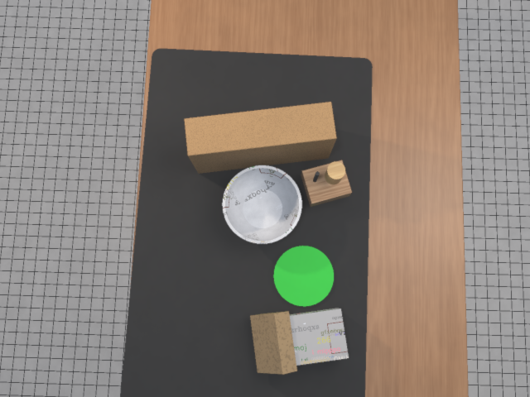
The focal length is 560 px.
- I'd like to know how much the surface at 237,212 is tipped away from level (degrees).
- 56 degrees.
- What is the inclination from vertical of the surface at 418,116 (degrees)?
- 90 degrees.
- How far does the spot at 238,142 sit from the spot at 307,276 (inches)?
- 10.3in.
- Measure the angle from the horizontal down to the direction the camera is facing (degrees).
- 80 degrees.
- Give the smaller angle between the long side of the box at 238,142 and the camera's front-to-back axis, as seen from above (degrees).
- 87 degrees.
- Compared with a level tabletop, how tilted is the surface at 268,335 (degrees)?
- 55 degrees.
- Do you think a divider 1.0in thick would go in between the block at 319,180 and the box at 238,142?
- Nope.
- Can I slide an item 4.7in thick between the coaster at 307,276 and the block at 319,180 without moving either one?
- Nope.
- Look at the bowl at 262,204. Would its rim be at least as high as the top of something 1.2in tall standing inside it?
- Yep.
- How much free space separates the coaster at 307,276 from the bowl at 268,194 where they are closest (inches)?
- 1.4in.
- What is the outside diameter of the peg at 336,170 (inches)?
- 1.2in.
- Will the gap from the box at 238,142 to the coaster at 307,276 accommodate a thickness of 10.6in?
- Nope.
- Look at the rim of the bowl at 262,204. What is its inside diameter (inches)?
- 4.8in.
